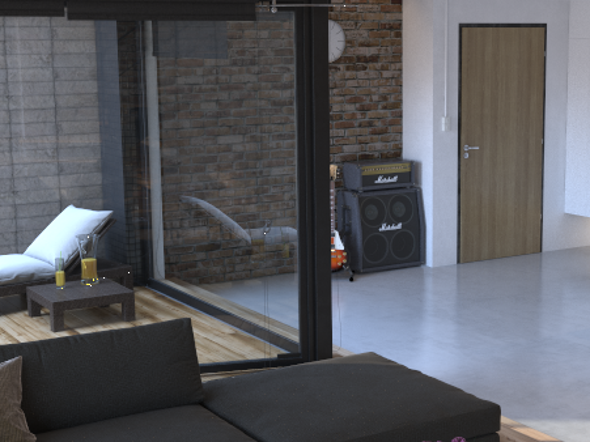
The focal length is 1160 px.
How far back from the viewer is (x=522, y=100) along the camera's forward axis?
1044cm

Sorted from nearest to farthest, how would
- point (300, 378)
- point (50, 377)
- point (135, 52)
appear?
point (50, 377) < point (300, 378) < point (135, 52)

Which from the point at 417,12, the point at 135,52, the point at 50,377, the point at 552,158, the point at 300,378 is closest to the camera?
the point at 50,377

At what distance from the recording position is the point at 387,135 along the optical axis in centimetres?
1034

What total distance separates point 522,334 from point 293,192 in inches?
90.9

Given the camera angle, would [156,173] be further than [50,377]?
Yes

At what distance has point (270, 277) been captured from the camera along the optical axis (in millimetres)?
6522

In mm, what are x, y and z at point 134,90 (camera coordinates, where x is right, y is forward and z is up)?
(-841, 6207, 684)

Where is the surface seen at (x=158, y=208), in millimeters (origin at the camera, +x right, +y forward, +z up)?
(-728, 6329, 66)

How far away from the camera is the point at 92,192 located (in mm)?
6244

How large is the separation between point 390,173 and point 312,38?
3.83 meters

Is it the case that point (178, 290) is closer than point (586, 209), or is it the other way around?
point (178, 290)

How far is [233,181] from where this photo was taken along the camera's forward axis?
6.39 meters

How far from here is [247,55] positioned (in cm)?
630

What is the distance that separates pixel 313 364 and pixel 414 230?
5.04 meters

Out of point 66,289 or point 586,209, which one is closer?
point 66,289

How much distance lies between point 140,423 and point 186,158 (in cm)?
211

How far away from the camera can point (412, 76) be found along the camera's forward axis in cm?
1020

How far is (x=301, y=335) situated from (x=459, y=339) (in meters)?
1.62

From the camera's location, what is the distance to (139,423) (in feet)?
14.9

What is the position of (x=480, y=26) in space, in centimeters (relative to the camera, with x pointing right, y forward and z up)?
(163, 1011, 170)

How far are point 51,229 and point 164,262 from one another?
61 cm

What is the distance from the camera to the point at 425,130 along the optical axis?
398 inches
